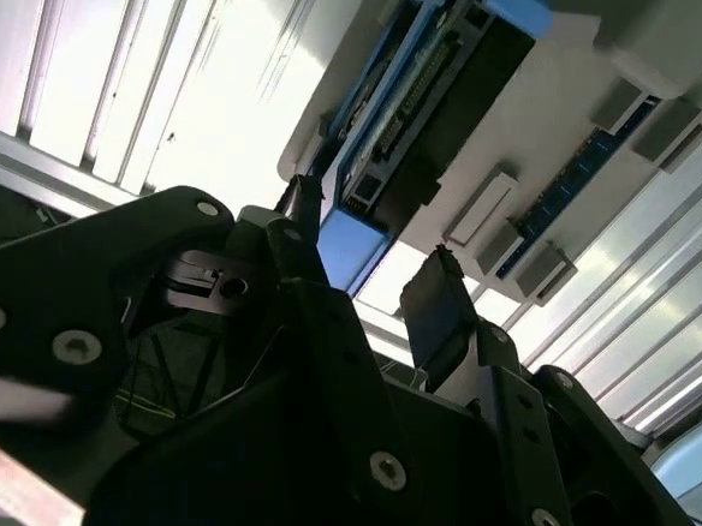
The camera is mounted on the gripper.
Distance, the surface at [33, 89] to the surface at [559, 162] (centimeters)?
That's roughly 32.1 centimetres.
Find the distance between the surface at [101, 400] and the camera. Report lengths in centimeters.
6.0 centimetres.
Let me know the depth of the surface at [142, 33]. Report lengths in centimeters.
Maybe 26.2 centimetres.
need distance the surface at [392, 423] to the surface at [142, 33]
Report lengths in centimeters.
27.4 centimetres
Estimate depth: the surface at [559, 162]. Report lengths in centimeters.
The depth is 29.8 centimetres.
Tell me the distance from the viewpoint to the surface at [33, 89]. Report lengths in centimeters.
It's roughly 27.6 centimetres from the lens.
